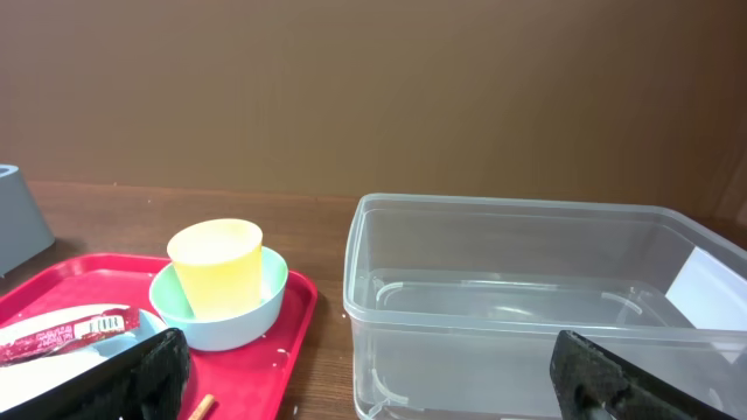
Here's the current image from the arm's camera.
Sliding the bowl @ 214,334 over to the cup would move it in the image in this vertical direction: up.
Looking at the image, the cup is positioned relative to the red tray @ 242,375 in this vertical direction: up.
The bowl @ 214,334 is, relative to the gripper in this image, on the left.
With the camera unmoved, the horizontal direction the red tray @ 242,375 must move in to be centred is right.
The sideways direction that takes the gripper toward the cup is left.
